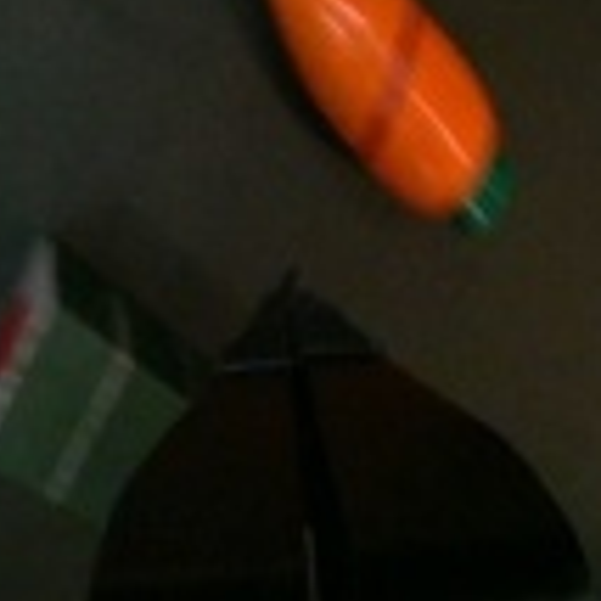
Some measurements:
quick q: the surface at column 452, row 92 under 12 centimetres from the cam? no
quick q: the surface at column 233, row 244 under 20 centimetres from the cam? no
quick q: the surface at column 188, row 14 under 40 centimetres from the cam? yes
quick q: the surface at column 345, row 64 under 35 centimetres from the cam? yes
